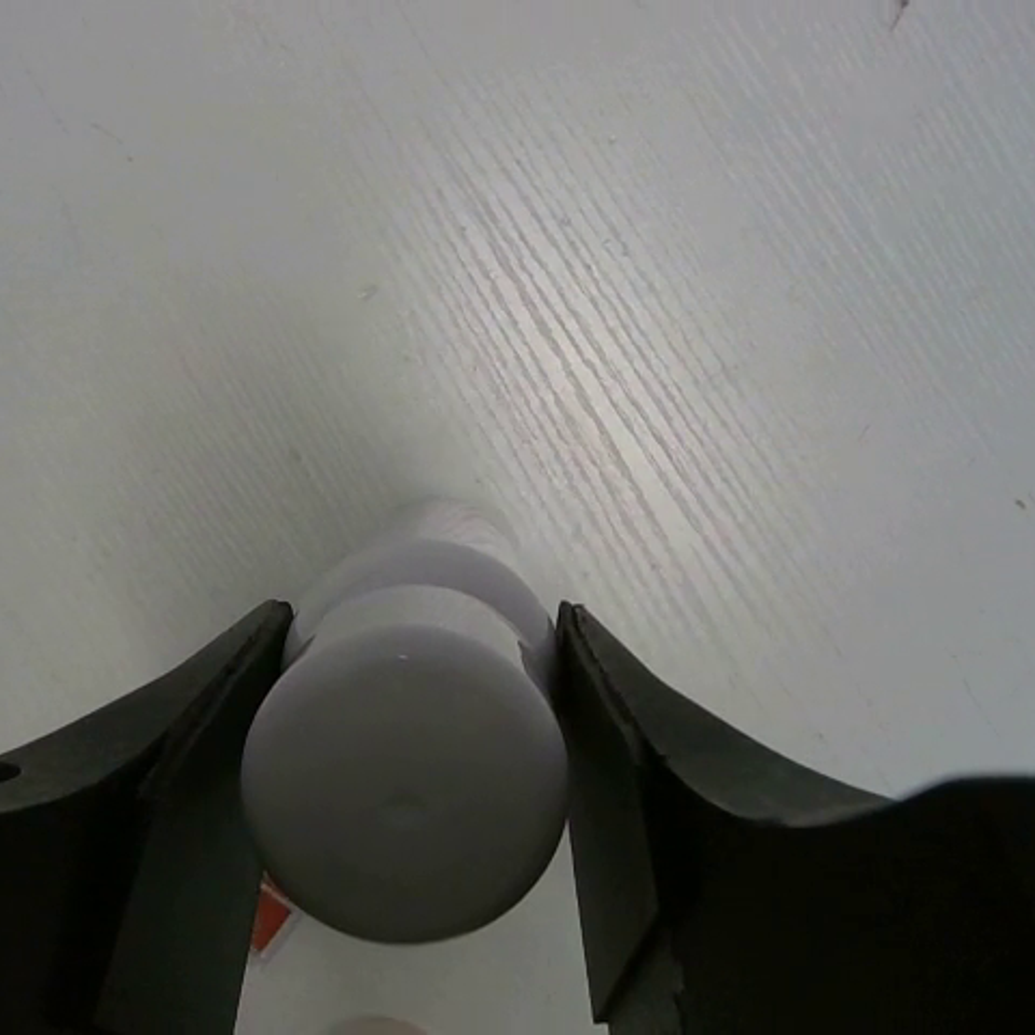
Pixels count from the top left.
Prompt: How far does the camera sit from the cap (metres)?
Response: 0.086

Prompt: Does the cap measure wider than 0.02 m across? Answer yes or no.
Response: Yes.

